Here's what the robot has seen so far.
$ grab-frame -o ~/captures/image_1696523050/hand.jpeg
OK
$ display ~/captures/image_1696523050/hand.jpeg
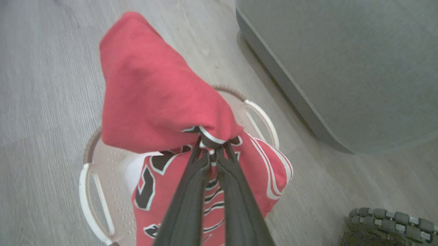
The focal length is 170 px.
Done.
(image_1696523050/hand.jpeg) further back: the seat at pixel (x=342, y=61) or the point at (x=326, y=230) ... The point at (x=326, y=230)
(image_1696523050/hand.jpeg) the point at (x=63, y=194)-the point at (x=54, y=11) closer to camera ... The point at (x=63, y=194)
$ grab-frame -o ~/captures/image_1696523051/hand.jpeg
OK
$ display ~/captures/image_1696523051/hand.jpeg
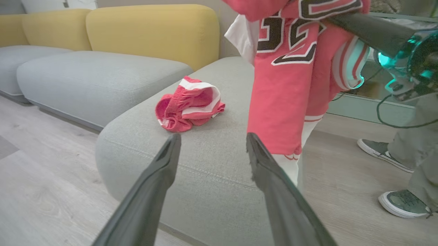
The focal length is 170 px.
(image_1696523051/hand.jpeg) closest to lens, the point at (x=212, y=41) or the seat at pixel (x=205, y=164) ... The seat at pixel (x=205, y=164)
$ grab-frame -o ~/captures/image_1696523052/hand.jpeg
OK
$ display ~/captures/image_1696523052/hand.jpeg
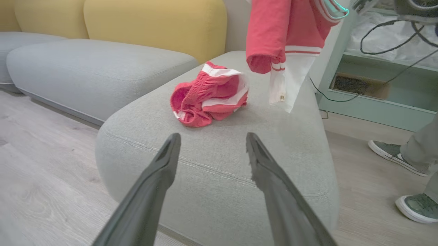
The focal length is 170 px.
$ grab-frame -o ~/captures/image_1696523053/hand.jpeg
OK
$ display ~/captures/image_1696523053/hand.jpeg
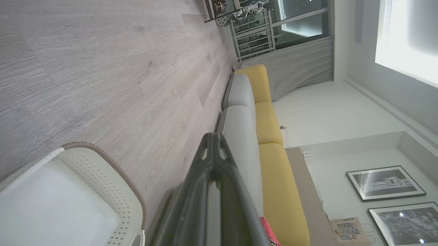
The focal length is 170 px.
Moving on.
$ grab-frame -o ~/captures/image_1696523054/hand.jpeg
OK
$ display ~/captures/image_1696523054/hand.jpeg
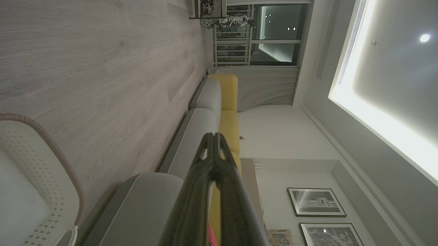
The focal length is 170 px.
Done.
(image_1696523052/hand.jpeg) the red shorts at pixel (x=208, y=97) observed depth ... 0.351 metres
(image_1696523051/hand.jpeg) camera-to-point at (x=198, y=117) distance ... 0.413 metres
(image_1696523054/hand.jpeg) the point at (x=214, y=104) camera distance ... 2.097 metres
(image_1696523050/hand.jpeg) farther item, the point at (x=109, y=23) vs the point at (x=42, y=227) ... The point at (x=109, y=23)
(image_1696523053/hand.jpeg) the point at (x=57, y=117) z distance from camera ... 0.425 metres
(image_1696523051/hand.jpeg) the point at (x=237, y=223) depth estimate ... 0.350 metres
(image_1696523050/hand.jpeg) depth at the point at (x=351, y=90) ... 0.319 metres
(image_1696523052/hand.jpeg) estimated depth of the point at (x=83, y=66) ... 0.756 metres
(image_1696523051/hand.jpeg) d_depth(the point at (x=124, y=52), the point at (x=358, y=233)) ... 0.838 metres
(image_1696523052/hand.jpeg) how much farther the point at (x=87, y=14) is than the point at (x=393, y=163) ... 0.509 metres
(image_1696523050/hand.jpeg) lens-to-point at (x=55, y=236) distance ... 0.329 metres
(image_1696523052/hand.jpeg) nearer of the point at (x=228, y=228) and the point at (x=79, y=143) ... The point at (x=228, y=228)
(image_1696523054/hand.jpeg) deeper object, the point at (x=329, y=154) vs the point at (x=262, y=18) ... The point at (x=262, y=18)
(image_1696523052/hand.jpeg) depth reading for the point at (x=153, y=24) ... 1.128 metres
